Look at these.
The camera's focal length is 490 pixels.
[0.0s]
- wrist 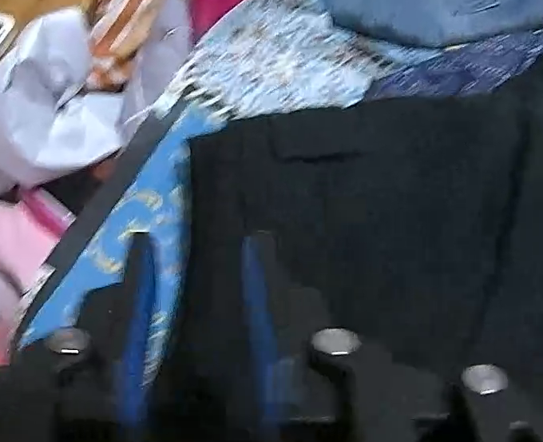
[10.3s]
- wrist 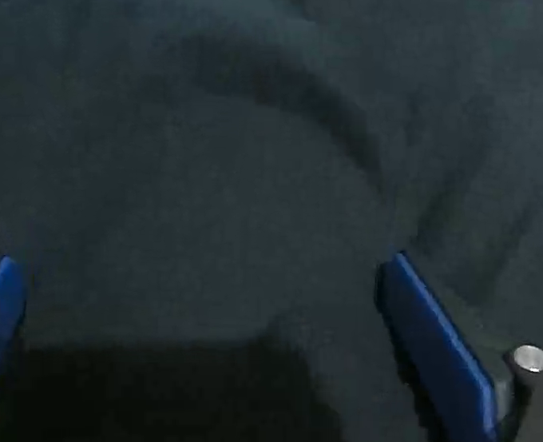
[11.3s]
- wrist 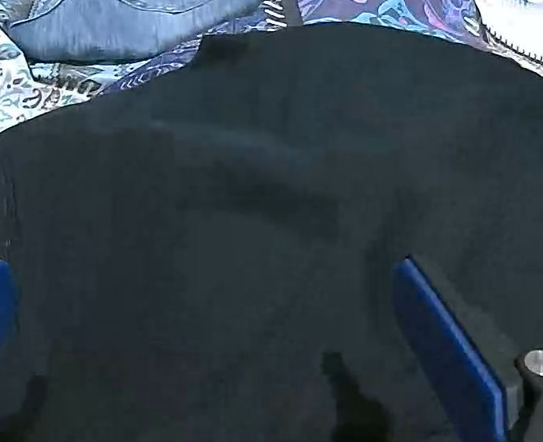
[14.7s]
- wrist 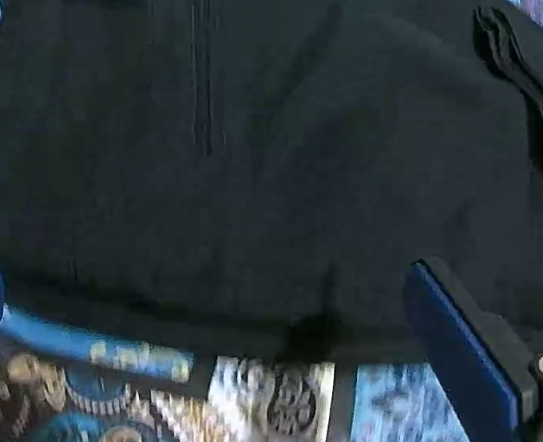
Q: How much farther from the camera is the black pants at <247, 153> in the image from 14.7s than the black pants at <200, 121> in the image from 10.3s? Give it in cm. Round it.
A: 6 centimetres
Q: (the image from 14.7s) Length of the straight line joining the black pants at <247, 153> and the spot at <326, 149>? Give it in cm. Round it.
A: 3 centimetres
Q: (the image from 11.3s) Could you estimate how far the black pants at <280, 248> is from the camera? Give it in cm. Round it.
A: 20 centimetres
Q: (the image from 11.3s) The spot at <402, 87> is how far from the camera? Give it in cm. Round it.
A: 26 centimetres
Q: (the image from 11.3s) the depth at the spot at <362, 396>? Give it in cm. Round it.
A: 17 centimetres
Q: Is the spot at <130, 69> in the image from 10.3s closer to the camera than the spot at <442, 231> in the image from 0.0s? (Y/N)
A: Y
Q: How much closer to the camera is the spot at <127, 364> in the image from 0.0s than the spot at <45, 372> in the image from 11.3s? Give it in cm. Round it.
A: 9 centimetres
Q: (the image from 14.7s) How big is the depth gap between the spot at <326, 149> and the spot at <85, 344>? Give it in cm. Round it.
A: 5 centimetres
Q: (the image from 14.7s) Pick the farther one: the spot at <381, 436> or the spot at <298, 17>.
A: the spot at <298, 17>
